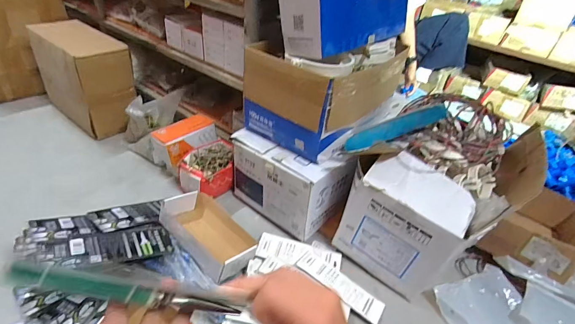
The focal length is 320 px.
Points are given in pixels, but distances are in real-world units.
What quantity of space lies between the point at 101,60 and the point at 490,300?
4.386 feet

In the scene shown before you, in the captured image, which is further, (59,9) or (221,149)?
(59,9)

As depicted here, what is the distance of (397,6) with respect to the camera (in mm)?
862

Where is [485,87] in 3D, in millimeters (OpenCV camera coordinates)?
(971, -366, 1570)

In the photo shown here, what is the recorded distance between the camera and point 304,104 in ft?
2.460

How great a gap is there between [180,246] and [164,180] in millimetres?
347

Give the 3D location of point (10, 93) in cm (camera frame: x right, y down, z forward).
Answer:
(-114.3, -28.3, 132.3)

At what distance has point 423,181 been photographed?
0.720 meters

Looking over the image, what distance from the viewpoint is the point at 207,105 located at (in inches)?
50.92

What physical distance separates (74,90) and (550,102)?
1.938 m

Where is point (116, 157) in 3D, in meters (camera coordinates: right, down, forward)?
(-0.613, -0.014, 1.148)

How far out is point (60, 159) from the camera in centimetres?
113.3

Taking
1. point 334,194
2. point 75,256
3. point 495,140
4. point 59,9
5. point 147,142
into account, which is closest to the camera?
point 75,256

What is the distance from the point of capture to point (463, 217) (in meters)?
0.678

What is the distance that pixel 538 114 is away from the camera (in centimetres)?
151.5

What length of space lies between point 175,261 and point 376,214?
0.488 metres

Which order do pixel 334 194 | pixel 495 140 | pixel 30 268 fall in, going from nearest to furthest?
pixel 30 268 < pixel 495 140 < pixel 334 194

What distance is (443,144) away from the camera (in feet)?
2.510

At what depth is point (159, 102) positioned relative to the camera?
45.35 inches

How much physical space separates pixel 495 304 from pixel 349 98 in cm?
61.6

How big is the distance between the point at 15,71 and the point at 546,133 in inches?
89.33

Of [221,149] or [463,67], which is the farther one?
[463,67]

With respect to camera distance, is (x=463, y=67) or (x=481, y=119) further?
(x=463, y=67)
